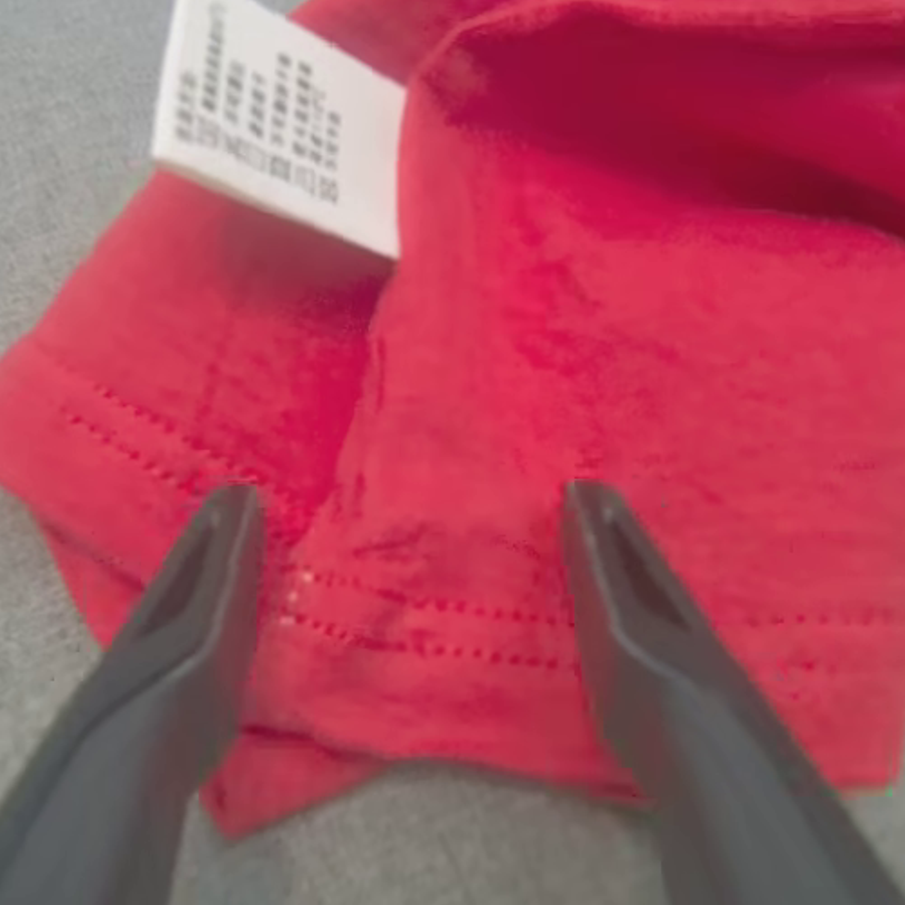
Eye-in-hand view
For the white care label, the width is 1 inch.
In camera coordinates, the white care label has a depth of 4 inches.
